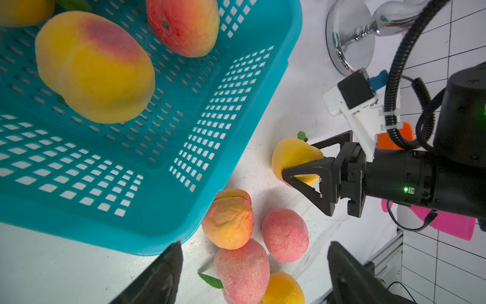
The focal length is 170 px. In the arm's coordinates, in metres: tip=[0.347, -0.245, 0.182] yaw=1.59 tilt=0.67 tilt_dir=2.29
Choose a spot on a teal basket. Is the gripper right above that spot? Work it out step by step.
Teal basket: pixel (284, 57)
Where the gripper would land: (189, 185)
Offset right in the picture ~ 0.074 m
Offset up in the picture ~ 0.136 m
Picture right, in the arm's axes = (cos(yaw), sin(yaw)) = (cos(1.59), sin(1.59)) = (-0.019, 1.000)
Picture up, in the arm's axes = (-sin(yaw), cos(yaw)) = (-1.000, -0.019)
Move = offset right * picture right + offset up * picture up = 0.074 * (-0.019, 1.000) + 0.136 * (-1.000, -0.019) = (-0.137, 0.071) m
New position = tip + move = (0.347, -0.245) + (-0.137, 0.071) = (0.210, -0.174) m
Length of the move = sqrt((-0.137)**2 + 0.071**2) = 0.154 m
Lined up (within 0.02 m)? 0.154 >= 0.02, so no
